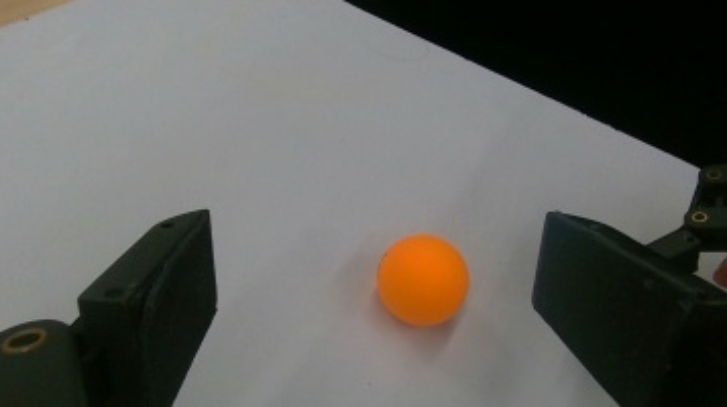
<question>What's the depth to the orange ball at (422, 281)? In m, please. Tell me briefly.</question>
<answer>The z-distance from the camera to the orange ball at (422, 281) is 0.181 metres.</answer>
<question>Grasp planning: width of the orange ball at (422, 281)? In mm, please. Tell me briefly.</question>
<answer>The width of the orange ball at (422, 281) is 39 millimetres.</answer>
